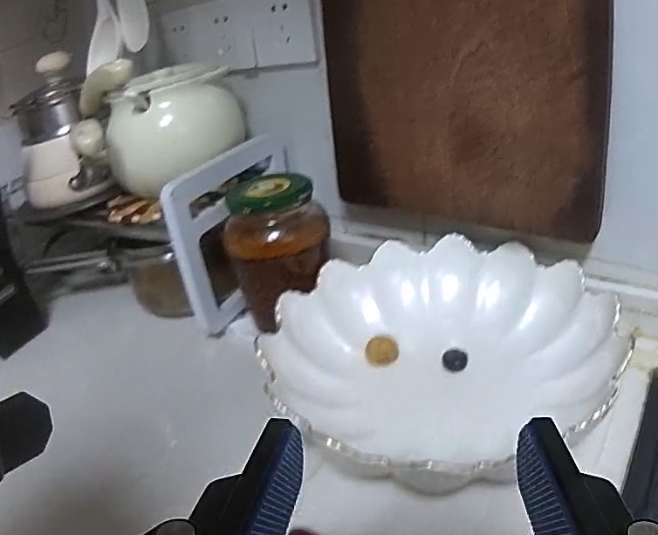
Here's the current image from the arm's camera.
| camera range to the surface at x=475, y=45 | 405 millimetres |
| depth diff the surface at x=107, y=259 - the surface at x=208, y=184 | 123 millimetres |
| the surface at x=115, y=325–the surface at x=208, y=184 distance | 231 millimetres |
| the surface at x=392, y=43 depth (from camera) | 450 millimetres |
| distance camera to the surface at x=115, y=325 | 616 millimetres |
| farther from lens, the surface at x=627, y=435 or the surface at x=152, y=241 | the surface at x=152, y=241 |
